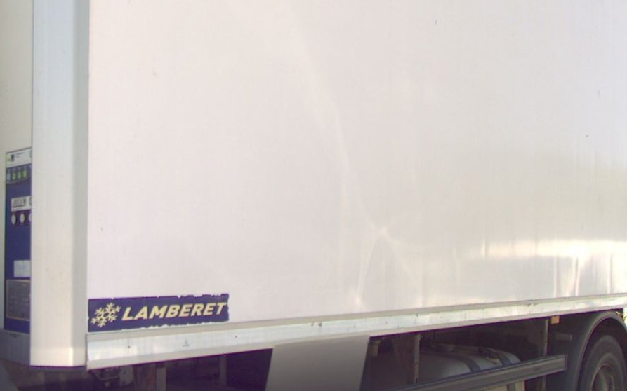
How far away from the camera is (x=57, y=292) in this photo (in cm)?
200

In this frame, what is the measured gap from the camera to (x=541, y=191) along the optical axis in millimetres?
4388

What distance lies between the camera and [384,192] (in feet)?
10.4

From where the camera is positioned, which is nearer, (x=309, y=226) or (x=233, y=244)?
(x=233, y=244)

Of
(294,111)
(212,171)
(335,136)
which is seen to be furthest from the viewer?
(335,136)

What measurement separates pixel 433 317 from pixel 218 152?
144 centimetres

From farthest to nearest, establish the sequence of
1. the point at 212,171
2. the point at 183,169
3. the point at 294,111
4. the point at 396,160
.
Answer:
1. the point at 396,160
2. the point at 294,111
3. the point at 212,171
4. the point at 183,169

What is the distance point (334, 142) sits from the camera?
2.92 metres

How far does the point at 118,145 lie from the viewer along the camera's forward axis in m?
1.99

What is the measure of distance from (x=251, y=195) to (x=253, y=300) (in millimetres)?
369

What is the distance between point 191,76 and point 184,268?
0.60 meters

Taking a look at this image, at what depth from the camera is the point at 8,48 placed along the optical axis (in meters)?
2.29

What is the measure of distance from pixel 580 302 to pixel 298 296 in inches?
106

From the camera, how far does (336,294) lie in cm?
287

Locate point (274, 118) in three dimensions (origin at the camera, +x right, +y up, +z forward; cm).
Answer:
(-15, 27, 263)

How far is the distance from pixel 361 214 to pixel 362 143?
285 millimetres

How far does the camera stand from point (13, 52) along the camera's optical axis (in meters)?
2.26

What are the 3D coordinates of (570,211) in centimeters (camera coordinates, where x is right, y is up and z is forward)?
(152, -11, 469)

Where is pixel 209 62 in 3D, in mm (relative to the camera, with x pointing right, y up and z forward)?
(-348, 429, 2350)

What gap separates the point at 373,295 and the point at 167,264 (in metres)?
1.18

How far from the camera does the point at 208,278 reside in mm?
2331

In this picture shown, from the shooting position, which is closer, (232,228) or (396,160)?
(232,228)

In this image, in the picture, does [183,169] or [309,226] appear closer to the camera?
[183,169]
